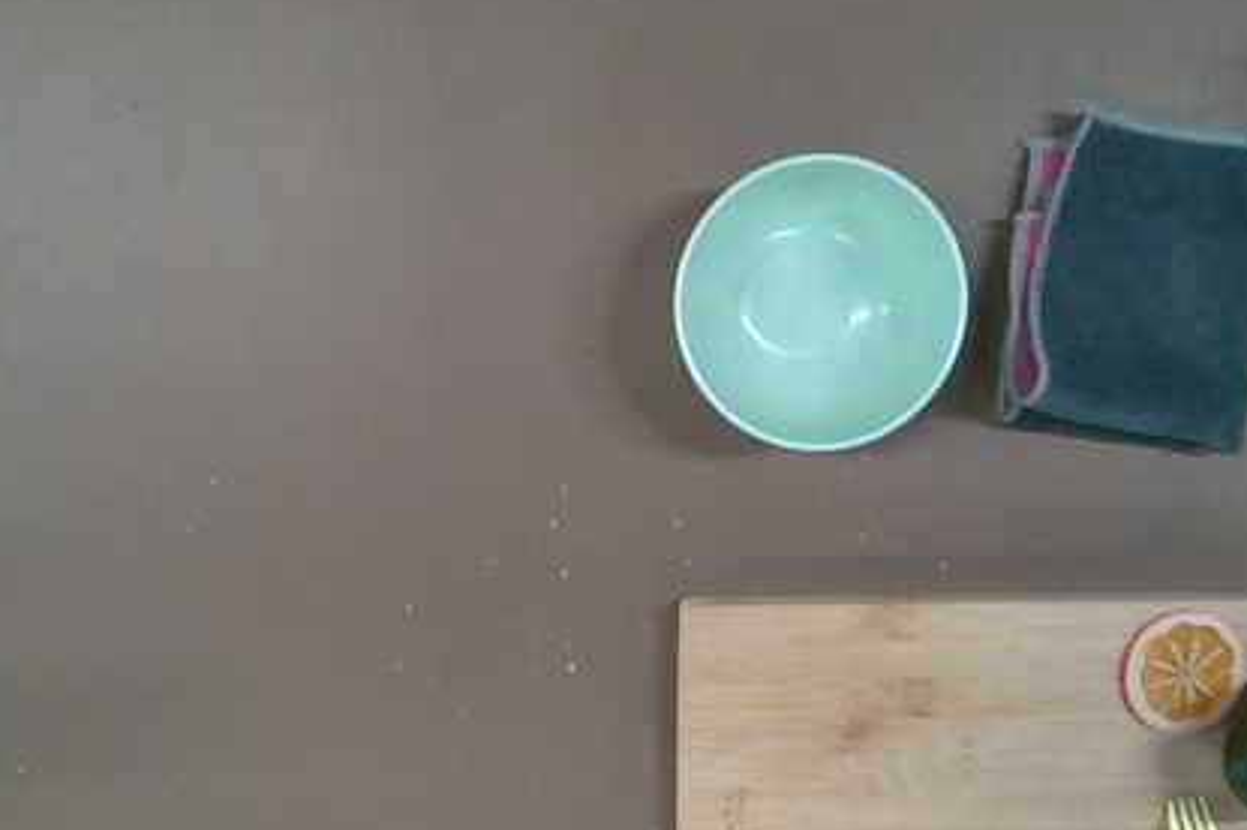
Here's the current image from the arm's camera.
The span of the green bowl located at (x=818, y=281) from edge to edge is 5 inches.
In reality, the orange slice is 2 inches wide.
The range from the camera to the cutting board located at (x=960, y=738) is 21 inches.
From where the picture was taken, the green bowl located at (x=818, y=281) is about 20 inches away.
